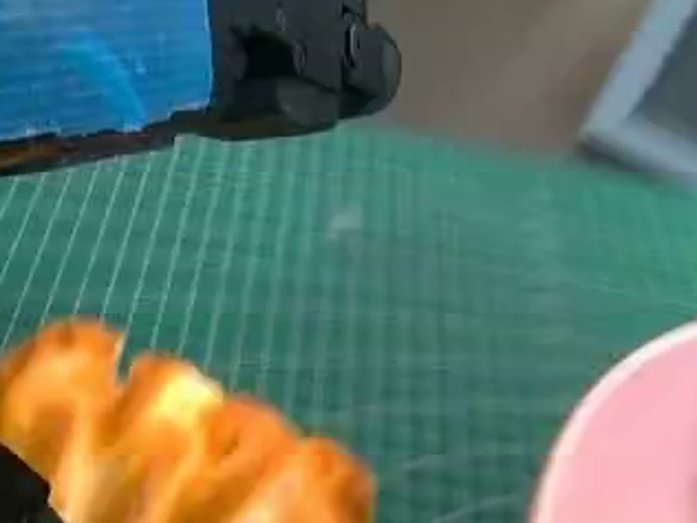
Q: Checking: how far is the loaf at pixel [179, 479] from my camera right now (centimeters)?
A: ~21.6 cm
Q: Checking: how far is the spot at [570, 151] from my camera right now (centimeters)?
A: ~153.1 cm
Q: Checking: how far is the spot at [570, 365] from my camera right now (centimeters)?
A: ~33.4 cm
